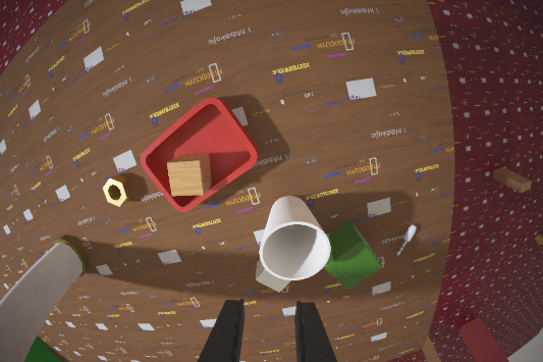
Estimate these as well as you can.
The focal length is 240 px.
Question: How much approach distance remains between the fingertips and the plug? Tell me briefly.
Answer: Something like 202 millimeters.

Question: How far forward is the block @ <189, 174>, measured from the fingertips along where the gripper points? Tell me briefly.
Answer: Roughly 167 millimeters ahead of the tips.

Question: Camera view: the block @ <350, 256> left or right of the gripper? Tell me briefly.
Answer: Easy: right.

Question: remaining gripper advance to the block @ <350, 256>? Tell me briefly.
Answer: Roughly 151 millimeters.

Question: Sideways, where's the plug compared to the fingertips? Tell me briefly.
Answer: It comes to 208 millimeters right.

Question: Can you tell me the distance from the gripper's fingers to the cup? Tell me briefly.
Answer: Looks like 195 millimeters.

